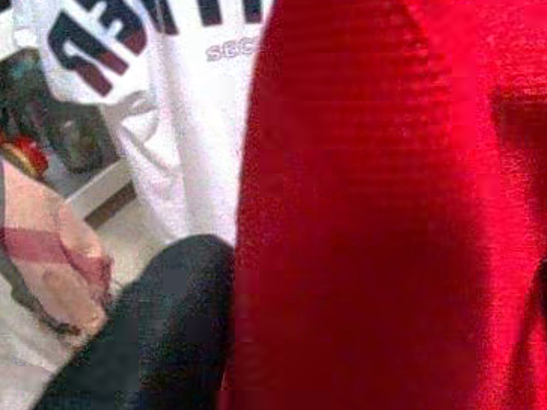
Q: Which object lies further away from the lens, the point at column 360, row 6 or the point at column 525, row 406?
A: The point at column 525, row 406.
